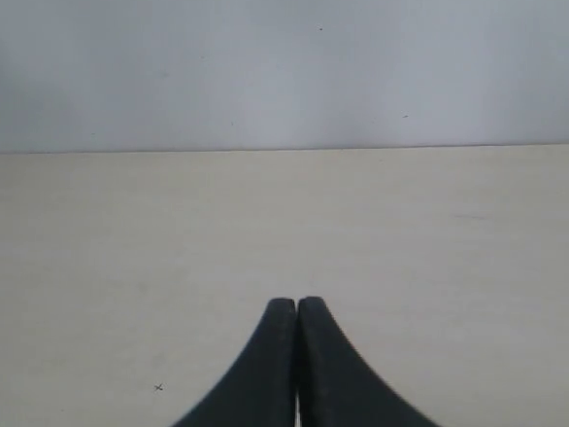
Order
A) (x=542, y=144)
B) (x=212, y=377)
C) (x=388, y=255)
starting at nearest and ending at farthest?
1. (x=212, y=377)
2. (x=388, y=255)
3. (x=542, y=144)

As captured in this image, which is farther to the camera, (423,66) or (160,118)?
(160,118)

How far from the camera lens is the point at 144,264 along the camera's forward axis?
555 millimetres

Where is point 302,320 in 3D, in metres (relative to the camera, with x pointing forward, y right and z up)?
(0.103, 0.004, -0.023)

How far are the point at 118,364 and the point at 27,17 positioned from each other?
50.5 cm

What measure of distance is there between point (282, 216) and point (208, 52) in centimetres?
24.2

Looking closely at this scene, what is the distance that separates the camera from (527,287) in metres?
0.422

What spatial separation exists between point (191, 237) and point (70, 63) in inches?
13.44

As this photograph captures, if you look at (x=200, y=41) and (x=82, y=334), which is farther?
(x=200, y=41)

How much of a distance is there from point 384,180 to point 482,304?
210 mm

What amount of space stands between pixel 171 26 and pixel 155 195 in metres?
0.222

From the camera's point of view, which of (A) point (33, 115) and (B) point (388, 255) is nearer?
(B) point (388, 255)

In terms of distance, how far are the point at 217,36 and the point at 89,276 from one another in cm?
33.0

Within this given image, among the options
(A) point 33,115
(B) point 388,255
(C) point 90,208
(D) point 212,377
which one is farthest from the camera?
(A) point 33,115

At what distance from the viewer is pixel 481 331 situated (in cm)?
39.8

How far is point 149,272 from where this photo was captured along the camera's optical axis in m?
0.541

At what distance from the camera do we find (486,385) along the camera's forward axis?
363mm

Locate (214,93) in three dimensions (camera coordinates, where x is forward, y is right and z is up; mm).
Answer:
(665, -98, 167)

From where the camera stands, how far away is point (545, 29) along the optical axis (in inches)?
19.58

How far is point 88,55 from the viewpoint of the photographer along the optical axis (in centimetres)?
68.1

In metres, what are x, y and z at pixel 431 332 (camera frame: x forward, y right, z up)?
(0.407, 0.124, -0.100)

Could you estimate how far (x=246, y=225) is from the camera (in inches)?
22.46

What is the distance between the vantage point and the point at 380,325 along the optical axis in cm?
42.3
